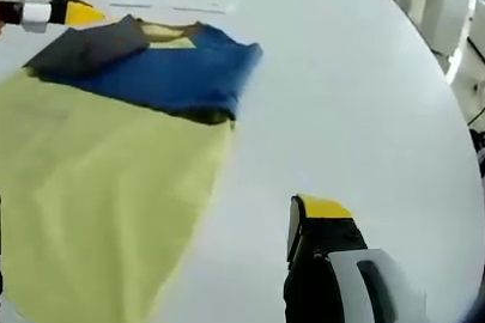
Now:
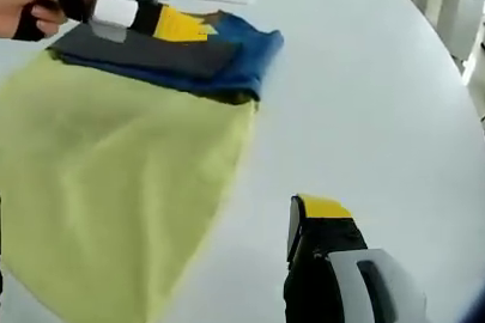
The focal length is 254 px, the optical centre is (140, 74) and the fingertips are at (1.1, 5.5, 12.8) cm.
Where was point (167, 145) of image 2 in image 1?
[141, 166]
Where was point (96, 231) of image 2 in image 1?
[73, 250]
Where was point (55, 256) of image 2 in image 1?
[36, 274]
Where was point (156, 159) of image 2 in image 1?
[130, 179]
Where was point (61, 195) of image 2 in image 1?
[38, 214]
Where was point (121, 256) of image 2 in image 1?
[99, 274]
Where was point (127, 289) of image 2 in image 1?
[106, 306]
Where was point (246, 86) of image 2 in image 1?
[222, 105]
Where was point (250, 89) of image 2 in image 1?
[226, 108]
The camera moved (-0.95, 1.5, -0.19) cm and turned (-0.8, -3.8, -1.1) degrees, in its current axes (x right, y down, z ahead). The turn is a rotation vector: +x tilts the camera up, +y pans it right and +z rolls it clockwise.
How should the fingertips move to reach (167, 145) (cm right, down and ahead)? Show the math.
Match in image 1: (141, 166)
Lens distortion: too large to triangulate
Depth ≈ 20.9 cm
Right of the camera ≈ 2.2 cm
Down from the camera ≈ 6.0 cm
From the fingertips = (right, down, depth) - fingertips = (2.2, 6.0, 20.9) - (1.1, 5.5, 12.8) = (1.1, 0.5, 8.1) cm
Between the fingers? no
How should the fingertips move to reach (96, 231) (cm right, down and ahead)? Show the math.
Match in image 1: (73, 250)
Lens distortion: too large to triangulate
Depth ≈ 15.7 cm
Right of the camera ≈ -3.2 cm
Down from the camera ≈ 11.4 cm
From the fingertips = (right, down, depth) - fingertips = (-3.2, 11.4, 15.7) - (1.1, 5.5, 12.8) = (-4.3, 5.9, 2.9) cm
Between the fingers? no
